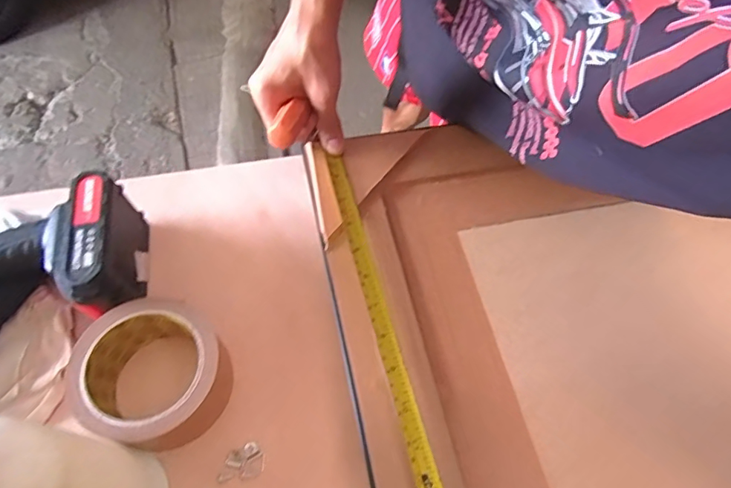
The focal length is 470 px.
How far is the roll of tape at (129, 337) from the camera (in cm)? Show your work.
Endpoints: (66, 375), (232, 375)
Actual size ≈ 12.2 cm
Size in the image = 232 - 66 = 166 px
Depth = focal length * actual size / size in the image = 470 * 12.2 / 166 = 34.5 cm
